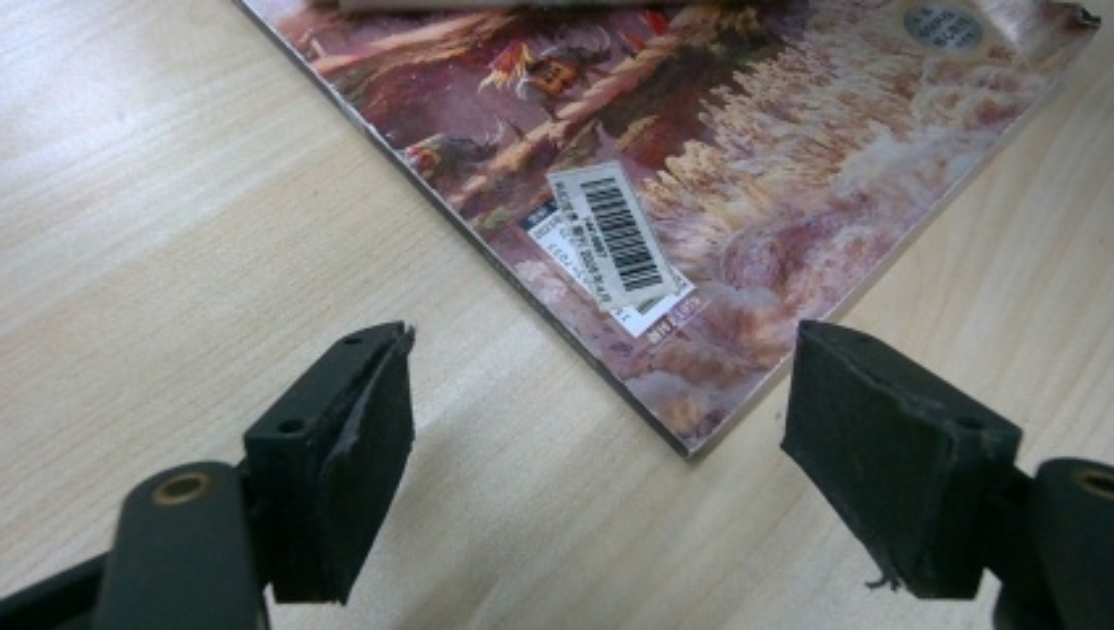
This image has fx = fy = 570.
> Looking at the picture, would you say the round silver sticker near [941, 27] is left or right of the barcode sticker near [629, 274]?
right
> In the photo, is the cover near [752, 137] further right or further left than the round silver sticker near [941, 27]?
left
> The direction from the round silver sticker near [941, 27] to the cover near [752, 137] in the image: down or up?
down
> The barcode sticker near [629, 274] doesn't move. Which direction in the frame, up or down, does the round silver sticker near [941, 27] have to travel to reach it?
down
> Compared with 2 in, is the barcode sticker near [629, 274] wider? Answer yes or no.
no
